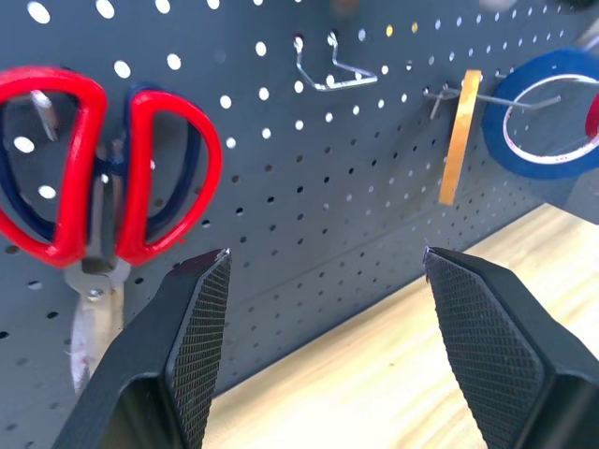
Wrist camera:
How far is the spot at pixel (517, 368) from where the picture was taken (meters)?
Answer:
0.065 meters
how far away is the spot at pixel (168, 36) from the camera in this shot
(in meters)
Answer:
0.165 meters
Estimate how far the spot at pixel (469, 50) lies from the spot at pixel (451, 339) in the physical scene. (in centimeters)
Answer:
27.3 centimeters
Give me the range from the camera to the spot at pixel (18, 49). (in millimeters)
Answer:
140 millimeters
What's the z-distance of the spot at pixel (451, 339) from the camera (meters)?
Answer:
0.092 meters
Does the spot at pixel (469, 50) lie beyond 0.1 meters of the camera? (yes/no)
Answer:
yes
